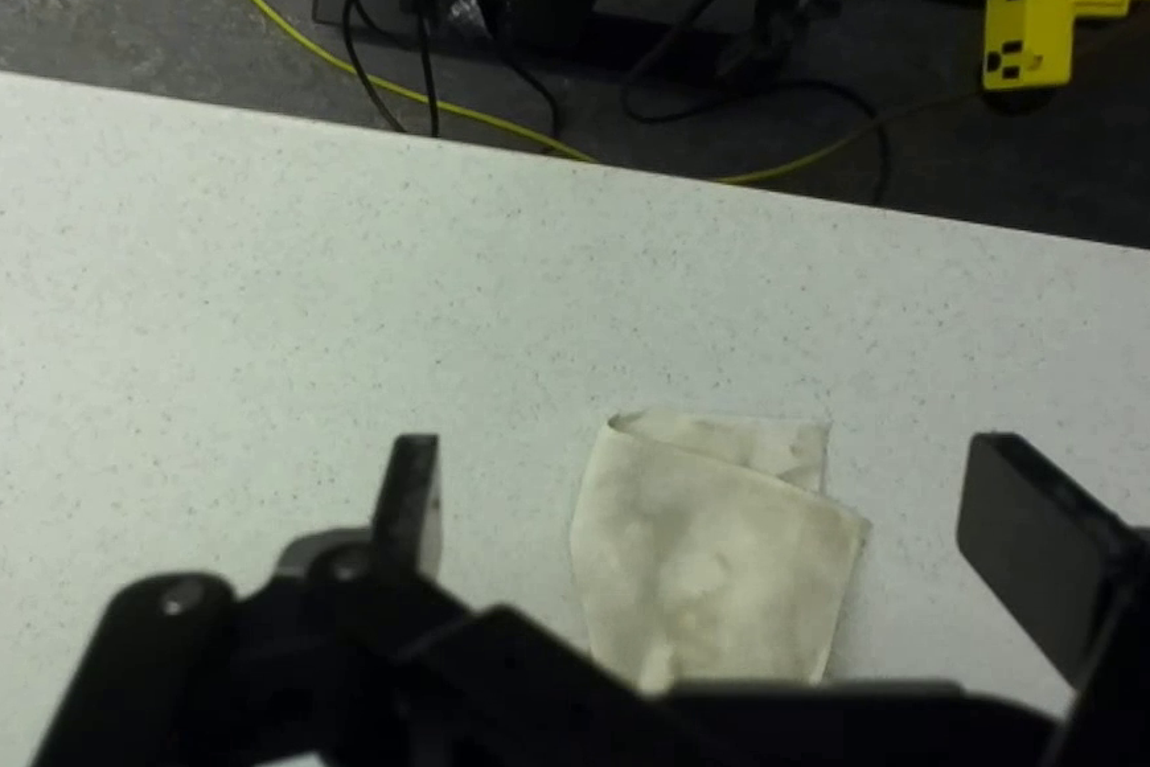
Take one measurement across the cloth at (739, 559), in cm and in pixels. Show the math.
Real size ~ 14.4 cm
Opposite edges: (572, 542), (853, 571)
Size in pixels = sqrt((853 - 572)**2 + (571 - 542)**2) = 282 px
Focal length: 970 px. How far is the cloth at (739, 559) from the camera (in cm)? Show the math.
Depth = focal length * real size / size in pixels = 970 * 14.4 / 282 = 49.5 cm
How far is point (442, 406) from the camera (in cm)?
51.2
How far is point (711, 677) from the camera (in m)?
0.51
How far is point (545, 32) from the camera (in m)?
1.23
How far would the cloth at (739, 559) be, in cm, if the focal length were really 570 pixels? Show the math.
Depth = focal length * real size / size in pixels = 570 * 14.4 / 282 = 29.1 cm
